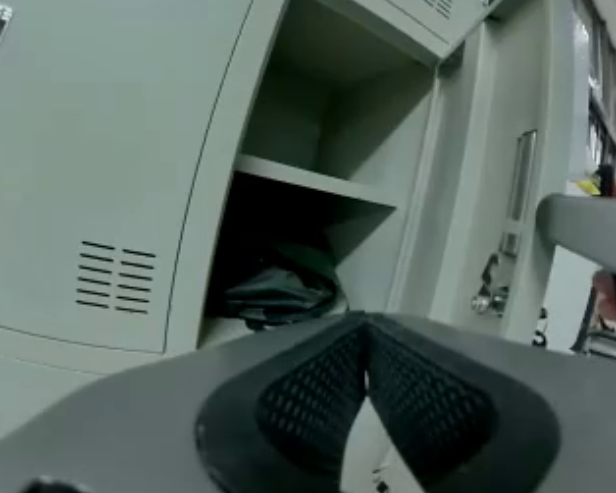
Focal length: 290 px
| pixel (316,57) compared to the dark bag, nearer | the dark bag |
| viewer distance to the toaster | toaster not found |
